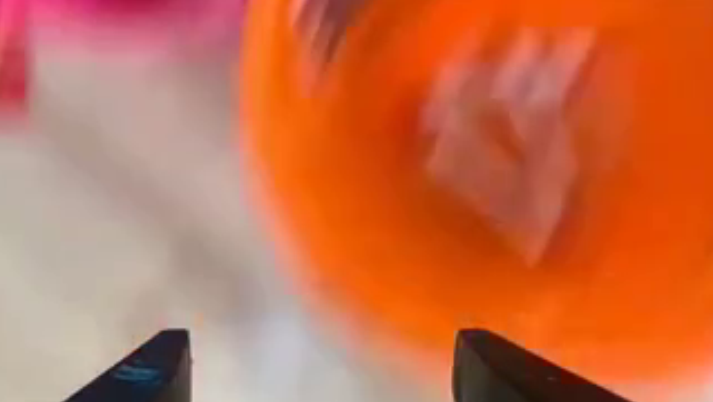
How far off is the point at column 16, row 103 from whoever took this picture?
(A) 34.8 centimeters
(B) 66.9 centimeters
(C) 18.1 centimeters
A
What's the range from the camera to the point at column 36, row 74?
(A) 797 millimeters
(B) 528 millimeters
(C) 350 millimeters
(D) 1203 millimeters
C
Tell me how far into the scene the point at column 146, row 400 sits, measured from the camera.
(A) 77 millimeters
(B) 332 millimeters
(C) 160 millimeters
A
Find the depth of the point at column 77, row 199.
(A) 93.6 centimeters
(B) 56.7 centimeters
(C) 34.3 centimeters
C
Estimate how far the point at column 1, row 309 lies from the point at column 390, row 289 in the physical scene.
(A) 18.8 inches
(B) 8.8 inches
B
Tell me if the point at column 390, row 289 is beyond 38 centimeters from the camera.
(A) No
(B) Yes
A
